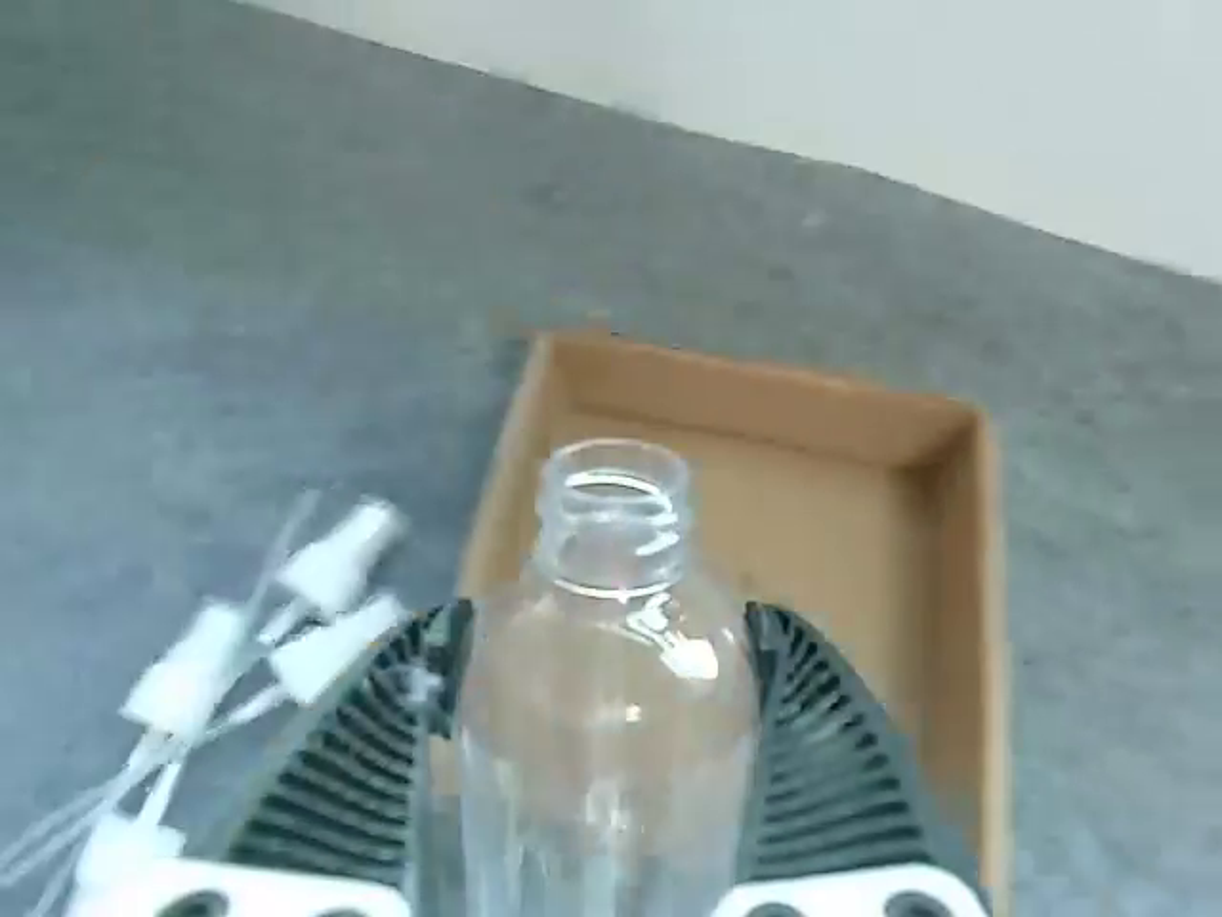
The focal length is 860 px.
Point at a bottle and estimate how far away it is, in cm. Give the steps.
Location: (608, 705)
Edge pixels: (464, 678), (753, 678)
Span in the image = 753 - 464 = 289 px
Real span ≈ 3.6 cm
Depth = focal length · real span / span in the image = 860 · 3.6 / 289 = 10.7 cm
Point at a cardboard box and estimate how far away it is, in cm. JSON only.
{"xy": [846, 495], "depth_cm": 31.0}
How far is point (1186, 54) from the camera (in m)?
0.30
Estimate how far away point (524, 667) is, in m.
0.11
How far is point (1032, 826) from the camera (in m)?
0.26
